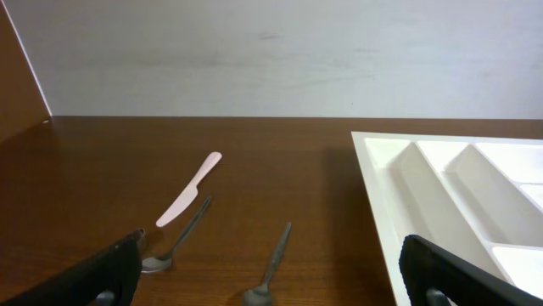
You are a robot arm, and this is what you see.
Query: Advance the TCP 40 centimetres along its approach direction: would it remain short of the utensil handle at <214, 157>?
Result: no
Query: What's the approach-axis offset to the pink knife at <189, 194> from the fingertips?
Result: Approximately 24.6 centimetres.
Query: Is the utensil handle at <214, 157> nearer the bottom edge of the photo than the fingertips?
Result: No.
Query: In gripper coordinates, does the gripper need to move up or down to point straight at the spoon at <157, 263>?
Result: In the tool frame, the vertical direction toward the spoon at <157, 263> is down.
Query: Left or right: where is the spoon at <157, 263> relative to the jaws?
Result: The spoon at <157, 263>? left.
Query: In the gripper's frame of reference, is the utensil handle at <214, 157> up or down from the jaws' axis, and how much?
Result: Move the gripper 13.6 centimetres down.
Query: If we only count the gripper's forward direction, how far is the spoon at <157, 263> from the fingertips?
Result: Something like 13.0 centimetres.
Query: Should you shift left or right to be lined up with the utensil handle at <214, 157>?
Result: Left, that's it.
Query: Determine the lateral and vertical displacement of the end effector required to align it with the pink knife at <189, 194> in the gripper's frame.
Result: Shift 11.5 centimetres to the left and 14.6 centimetres down.
